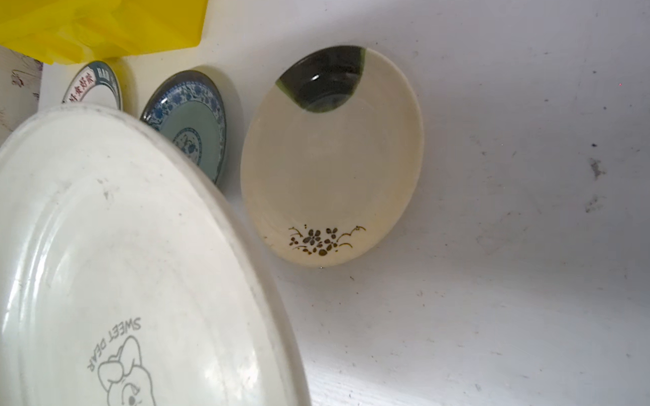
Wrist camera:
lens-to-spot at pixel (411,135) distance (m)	0.23
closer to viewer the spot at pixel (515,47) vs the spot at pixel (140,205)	spot at pixel (140,205)
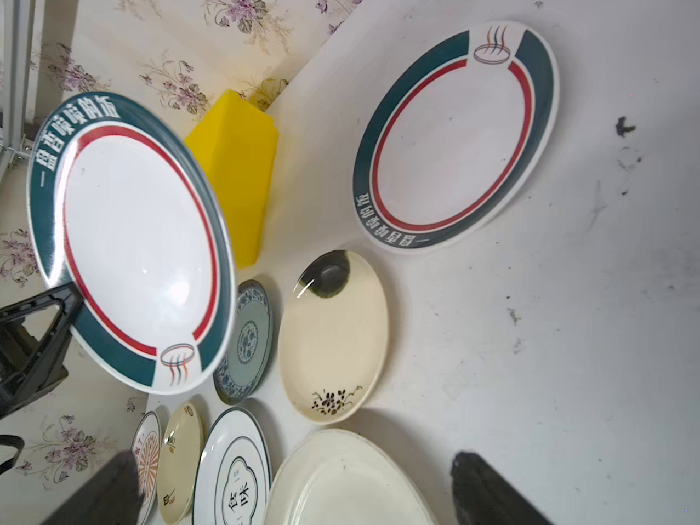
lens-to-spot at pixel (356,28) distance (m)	0.49
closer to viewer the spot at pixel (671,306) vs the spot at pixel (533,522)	spot at pixel (533,522)
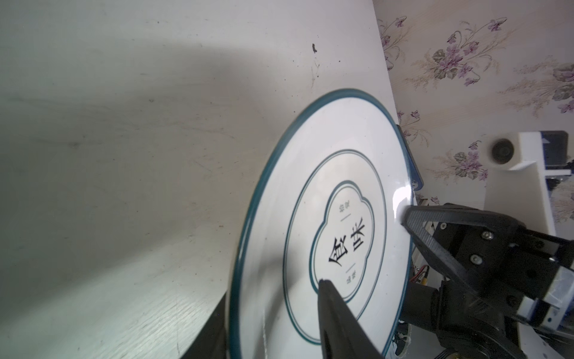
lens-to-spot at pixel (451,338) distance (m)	0.27
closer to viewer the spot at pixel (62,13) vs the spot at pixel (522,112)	spot at pixel (62,13)
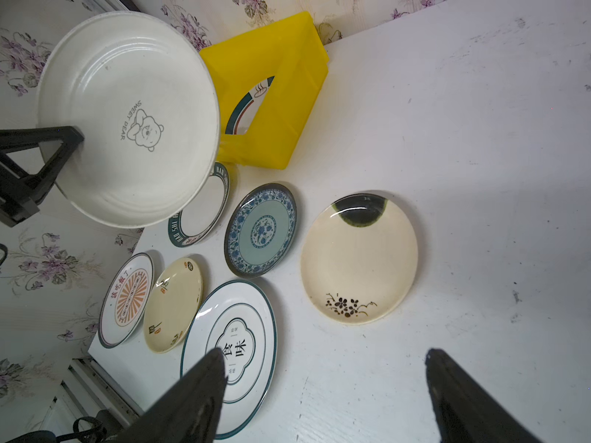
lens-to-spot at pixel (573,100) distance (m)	0.23
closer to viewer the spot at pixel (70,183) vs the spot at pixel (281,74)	spot at pixel (70,183)
